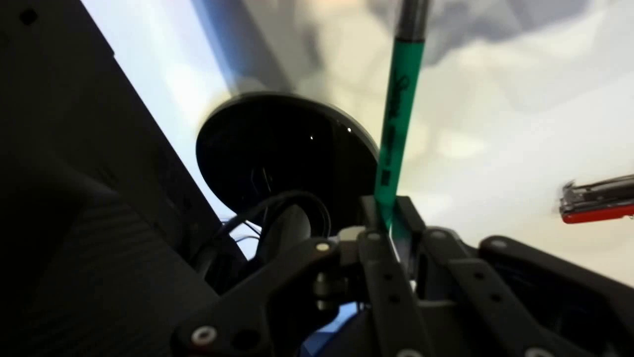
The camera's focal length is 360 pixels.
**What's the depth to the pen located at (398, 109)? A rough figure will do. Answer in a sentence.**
Seen from the camera, the pen located at (398, 109) lies at a depth of 14 cm.

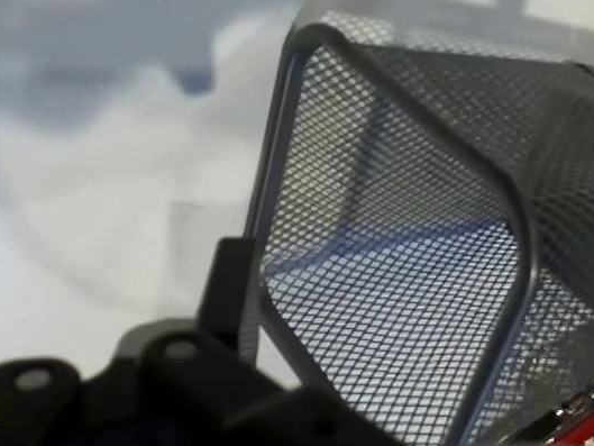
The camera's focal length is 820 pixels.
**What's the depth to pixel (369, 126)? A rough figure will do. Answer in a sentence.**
Seen from the camera, pixel (369, 126) lies at a depth of 24 cm.

